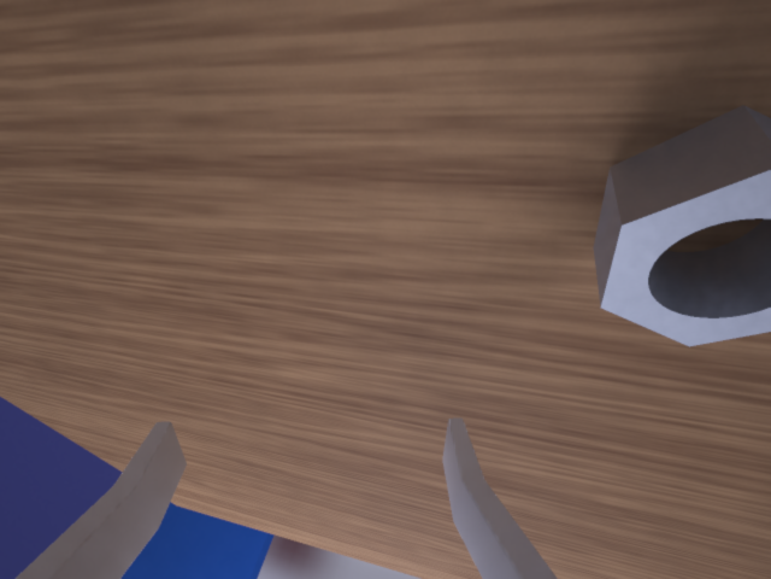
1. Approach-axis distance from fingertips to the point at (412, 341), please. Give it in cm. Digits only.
3.1
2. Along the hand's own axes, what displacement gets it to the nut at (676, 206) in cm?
7.1 to the right; 8.8 up; 2.4 back
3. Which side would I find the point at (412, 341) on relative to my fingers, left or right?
right
